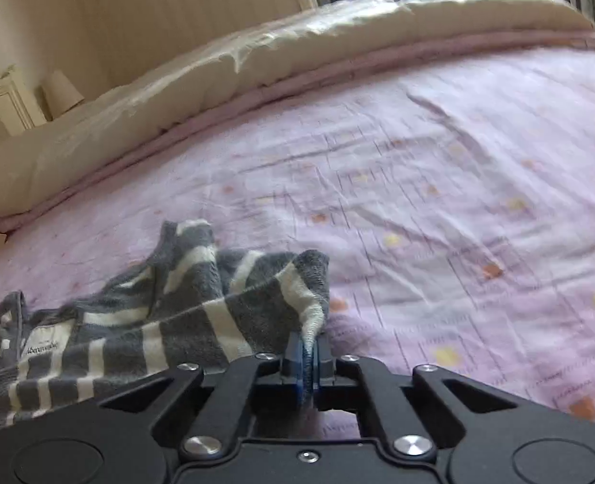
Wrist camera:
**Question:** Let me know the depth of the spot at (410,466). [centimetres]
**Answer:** 4.9

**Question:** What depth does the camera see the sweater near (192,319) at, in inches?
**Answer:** 7.3

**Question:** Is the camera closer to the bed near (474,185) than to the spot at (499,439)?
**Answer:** Nope.

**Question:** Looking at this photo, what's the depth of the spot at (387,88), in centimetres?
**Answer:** 45.1

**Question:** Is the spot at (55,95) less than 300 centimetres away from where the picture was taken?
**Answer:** Yep.

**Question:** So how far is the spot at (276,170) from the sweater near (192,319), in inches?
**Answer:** 7.5

